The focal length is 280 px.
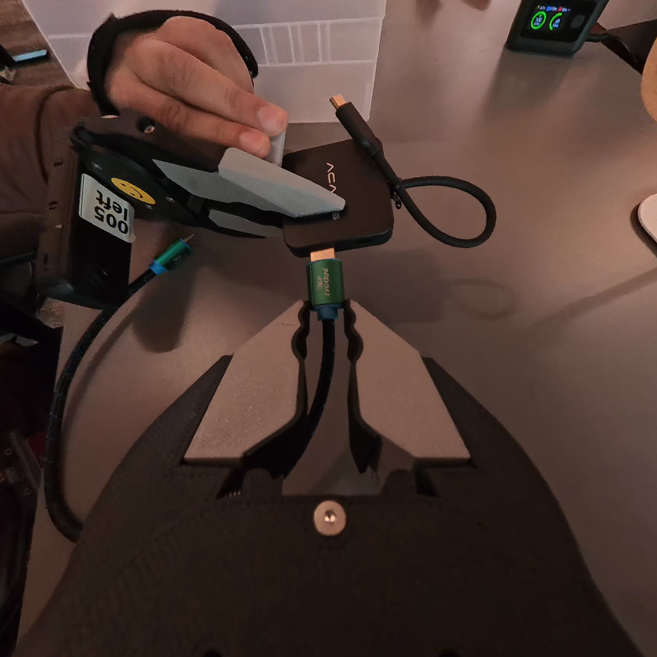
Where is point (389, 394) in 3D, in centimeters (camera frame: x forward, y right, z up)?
(8.0, 1.8, -1.9)

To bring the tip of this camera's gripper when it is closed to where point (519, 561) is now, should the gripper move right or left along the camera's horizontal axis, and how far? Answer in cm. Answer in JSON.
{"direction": "right", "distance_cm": 3.1}

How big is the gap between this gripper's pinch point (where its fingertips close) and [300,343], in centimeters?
5.4

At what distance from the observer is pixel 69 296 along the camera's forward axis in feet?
0.529

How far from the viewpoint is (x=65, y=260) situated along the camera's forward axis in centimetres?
15.6

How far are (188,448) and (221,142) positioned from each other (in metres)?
0.151

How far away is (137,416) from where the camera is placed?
185 mm

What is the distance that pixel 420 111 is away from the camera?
0.287 m

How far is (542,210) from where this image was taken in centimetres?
22.8

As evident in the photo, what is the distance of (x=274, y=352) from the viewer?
9.7cm

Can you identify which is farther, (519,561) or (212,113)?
(212,113)

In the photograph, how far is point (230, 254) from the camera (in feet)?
0.761

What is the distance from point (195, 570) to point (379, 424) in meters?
0.046

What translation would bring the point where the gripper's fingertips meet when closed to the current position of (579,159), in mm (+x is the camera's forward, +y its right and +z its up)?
(93, 225, 137)

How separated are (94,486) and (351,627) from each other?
20.5 cm

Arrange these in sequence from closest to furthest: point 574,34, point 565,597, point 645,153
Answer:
point 565,597 → point 645,153 → point 574,34

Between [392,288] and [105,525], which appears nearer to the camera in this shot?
[105,525]

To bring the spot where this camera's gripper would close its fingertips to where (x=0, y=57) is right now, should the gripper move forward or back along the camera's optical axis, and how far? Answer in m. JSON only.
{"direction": "forward", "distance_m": 1.684}

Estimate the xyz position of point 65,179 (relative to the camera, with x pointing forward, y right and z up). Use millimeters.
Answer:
(168, -160, 91)

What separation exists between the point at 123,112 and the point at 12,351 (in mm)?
398

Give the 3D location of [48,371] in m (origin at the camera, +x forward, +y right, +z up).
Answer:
(0.341, -0.347, -0.053)

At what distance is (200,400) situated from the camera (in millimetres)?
78

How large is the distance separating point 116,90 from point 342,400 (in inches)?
8.72

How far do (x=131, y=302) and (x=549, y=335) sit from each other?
31.1 cm

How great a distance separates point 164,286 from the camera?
0.735ft

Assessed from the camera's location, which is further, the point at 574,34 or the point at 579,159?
the point at 574,34

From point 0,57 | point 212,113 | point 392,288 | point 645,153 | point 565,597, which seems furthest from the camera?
point 0,57
